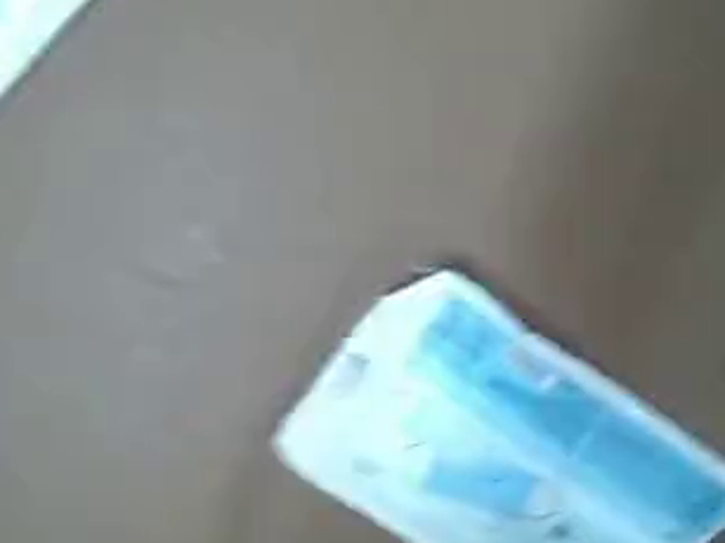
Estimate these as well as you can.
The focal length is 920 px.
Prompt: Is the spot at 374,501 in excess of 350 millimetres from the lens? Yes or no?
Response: Yes.

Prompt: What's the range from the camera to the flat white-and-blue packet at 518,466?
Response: 49.6 centimetres.

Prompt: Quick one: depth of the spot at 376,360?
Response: 49.5 centimetres.

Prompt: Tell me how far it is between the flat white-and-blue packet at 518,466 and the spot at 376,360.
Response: 9.8 centimetres.

